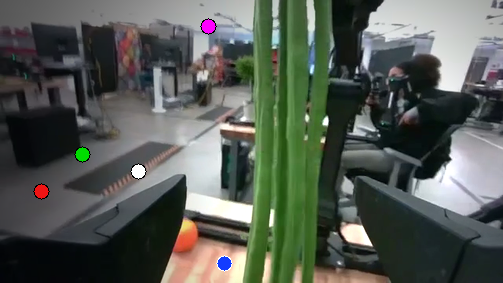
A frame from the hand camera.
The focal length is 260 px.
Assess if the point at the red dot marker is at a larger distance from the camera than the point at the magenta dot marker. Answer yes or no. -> no
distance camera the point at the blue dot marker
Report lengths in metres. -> The estimated depth of the point at the blue dot marker from the camera is 0.58 meters.
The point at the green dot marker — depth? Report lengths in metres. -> From the lens, the point at the green dot marker is about 3.11 meters away.
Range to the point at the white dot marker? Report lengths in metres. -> From the viewpoint of this photo, the point at the white dot marker is 2.83 meters away.
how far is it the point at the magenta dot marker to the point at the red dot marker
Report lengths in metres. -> From the point at the magenta dot marker to the point at the red dot marker it is 4.31 meters.
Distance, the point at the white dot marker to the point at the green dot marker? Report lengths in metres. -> Straight-line distance, the point at the white dot marker to the point at the green dot marker: 0.90 meters.
